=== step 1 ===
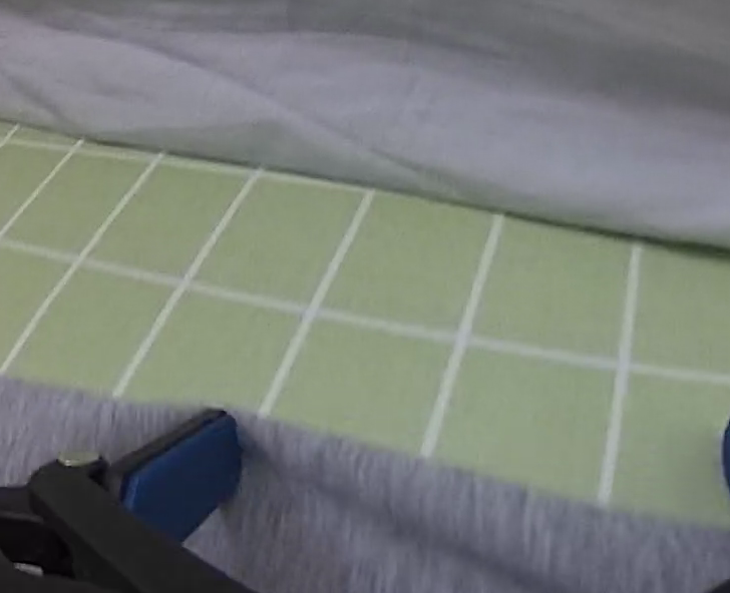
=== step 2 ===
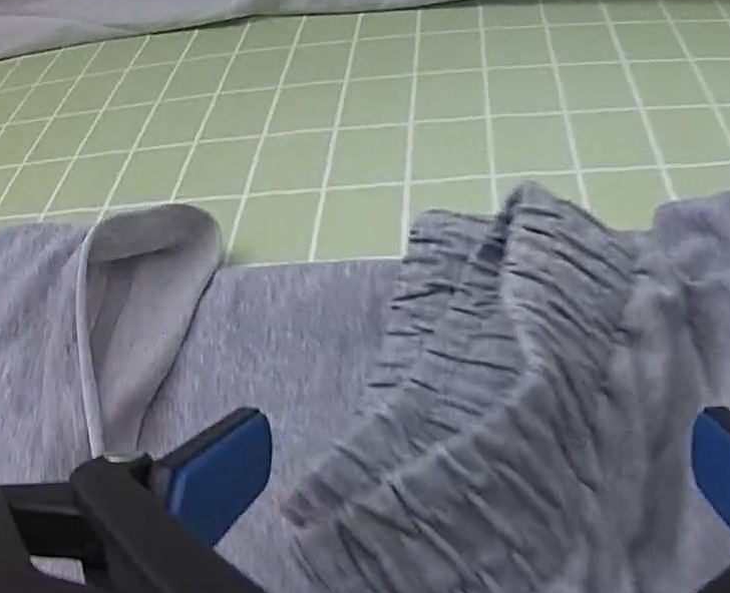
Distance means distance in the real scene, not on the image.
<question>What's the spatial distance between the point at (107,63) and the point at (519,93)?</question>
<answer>The distance separating the point at (107,63) and the point at (519,93) is roughly 28.2 cm.</answer>
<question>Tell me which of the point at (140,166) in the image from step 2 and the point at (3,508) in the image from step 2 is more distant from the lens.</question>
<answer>Of the point at (140,166) in the image from step 2 and the point at (3,508) in the image from step 2, the more distant from the viewpoint is the point at (140,166) in the image from step 2.</answer>
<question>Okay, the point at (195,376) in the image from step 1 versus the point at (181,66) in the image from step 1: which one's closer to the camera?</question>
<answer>Of the point at (195,376) in the image from step 1 and the point at (181,66) in the image from step 1, the shallower in depth is the point at (195,376) in the image from step 1.</answer>
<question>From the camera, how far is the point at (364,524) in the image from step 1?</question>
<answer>The point at (364,524) in the image from step 1 sits 12.6 cm from the camera.</answer>
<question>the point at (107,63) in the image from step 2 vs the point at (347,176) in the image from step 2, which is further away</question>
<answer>Seen from the camera, of the point at (107,63) in the image from step 2 and the point at (347,176) in the image from step 2 the further one is the point at (107,63) in the image from step 2.</answer>
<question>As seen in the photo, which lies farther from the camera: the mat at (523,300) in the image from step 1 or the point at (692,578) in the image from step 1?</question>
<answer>Between the mat at (523,300) in the image from step 1 and the point at (692,578) in the image from step 1, the one lying at greater depth is the mat at (523,300) in the image from step 1.</answer>
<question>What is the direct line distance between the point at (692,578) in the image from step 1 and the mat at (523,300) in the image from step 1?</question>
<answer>The estimated distance from the mat at (523,300) in the image from step 1 to the point at (692,578) in the image from step 1 is 8.4 cm.</answer>
